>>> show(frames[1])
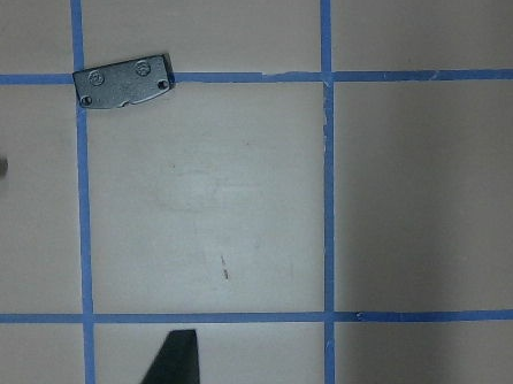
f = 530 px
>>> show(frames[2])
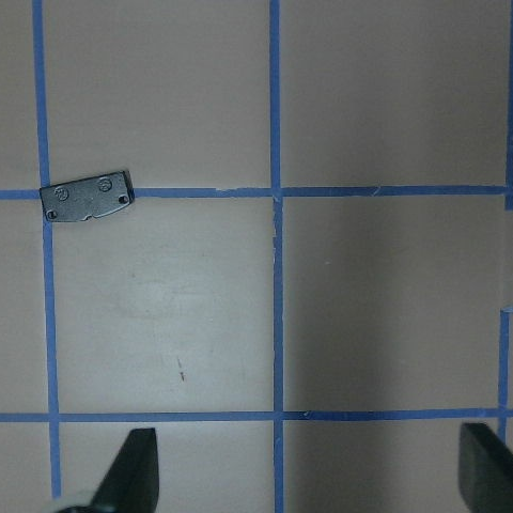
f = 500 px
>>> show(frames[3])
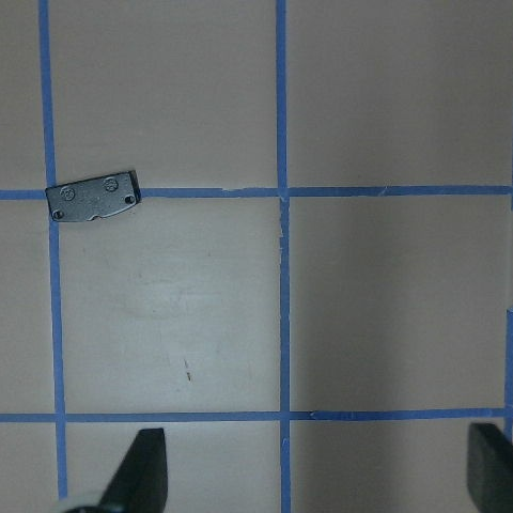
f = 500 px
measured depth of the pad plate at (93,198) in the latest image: 0.50 meters.
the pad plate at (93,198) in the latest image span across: 0.04 meters.
